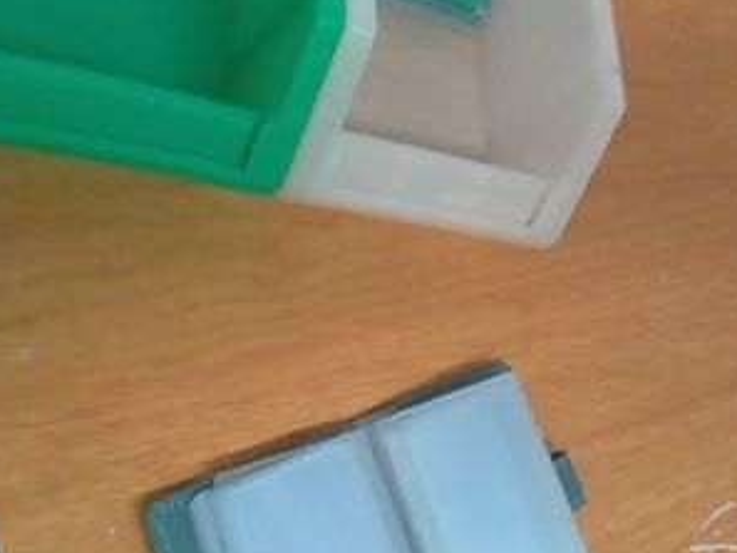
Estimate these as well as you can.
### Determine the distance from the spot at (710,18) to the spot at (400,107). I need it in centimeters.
24

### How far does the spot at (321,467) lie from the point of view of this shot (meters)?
0.33

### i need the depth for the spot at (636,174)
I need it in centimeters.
47

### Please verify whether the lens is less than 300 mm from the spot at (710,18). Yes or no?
no

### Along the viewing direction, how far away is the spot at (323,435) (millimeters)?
350

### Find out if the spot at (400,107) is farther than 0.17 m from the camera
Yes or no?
yes

